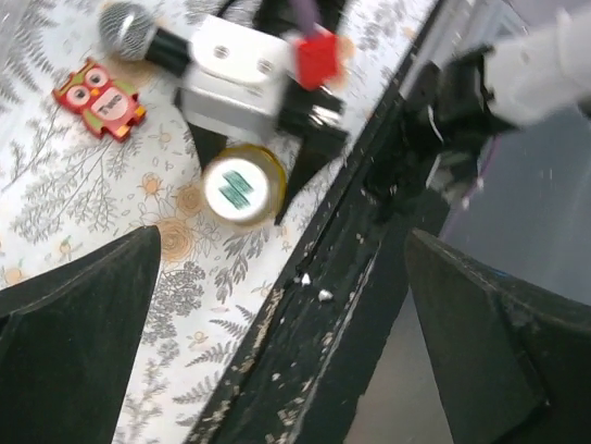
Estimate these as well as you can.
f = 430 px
The camera is separated from the red owl sticker at pixel [103, 100] by 0.38 m.
The camera is separated from the microphone at pixel [133, 36] by 0.37 m.
The camera is separated from the white cap at pixel [236, 185] by 0.20 m.
The physical width of the white cap at pixel [236, 185] comes out to 0.03 m.
